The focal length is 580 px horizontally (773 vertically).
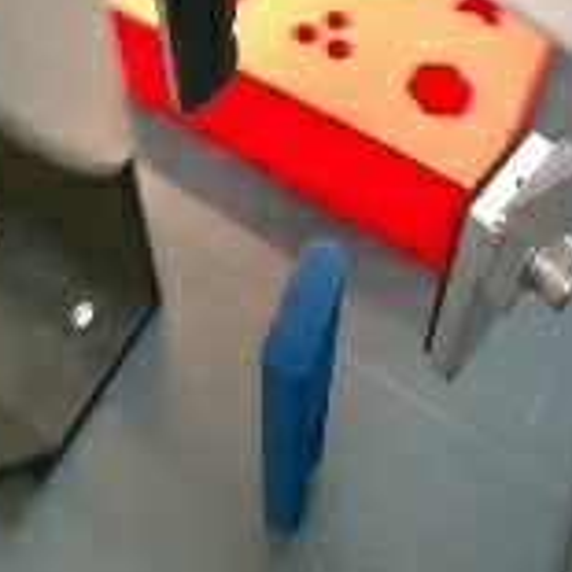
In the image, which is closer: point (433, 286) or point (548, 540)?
point (548, 540)

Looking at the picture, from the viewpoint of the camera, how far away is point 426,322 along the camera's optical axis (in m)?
0.293

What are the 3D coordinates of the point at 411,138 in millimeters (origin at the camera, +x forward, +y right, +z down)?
(282, 61, -54)

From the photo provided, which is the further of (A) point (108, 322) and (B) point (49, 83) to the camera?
(B) point (49, 83)

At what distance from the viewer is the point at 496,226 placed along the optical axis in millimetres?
107

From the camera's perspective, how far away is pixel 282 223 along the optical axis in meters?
0.322

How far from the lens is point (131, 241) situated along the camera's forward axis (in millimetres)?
268

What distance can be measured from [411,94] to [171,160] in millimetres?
141

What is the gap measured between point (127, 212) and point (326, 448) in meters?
0.119

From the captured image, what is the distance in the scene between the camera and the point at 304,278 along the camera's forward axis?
178 mm

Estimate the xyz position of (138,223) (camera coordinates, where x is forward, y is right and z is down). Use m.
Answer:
(0.258, -0.066, -0.021)

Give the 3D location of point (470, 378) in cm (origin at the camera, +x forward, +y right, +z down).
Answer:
(27.9, 9.0, 3.4)

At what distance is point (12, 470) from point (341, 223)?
18.8cm

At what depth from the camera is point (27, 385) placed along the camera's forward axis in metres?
0.266

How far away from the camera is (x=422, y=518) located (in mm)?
246

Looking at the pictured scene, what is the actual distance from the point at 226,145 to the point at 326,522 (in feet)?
0.588

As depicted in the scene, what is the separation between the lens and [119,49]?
351mm

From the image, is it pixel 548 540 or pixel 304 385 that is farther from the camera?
pixel 548 540

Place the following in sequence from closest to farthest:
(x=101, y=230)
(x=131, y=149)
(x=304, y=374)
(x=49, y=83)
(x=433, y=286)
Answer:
1. (x=304, y=374)
2. (x=101, y=230)
3. (x=433, y=286)
4. (x=131, y=149)
5. (x=49, y=83)

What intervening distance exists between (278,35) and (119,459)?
0.187m

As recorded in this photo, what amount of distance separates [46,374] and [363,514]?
15.4 centimetres

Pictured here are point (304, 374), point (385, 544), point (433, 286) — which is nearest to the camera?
point (304, 374)

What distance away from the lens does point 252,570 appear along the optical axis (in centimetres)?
23.6
